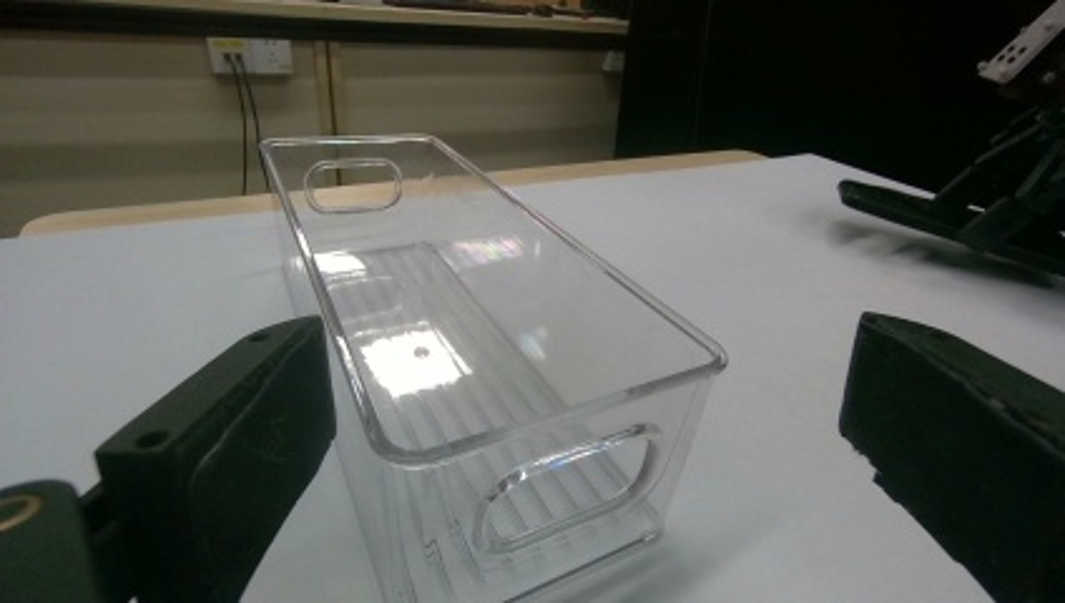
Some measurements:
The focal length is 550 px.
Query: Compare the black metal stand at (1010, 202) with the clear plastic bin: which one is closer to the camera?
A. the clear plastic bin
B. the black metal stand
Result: A. the clear plastic bin
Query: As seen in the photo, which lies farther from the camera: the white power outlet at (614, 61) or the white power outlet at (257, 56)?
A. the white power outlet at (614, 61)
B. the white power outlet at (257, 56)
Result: A. the white power outlet at (614, 61)
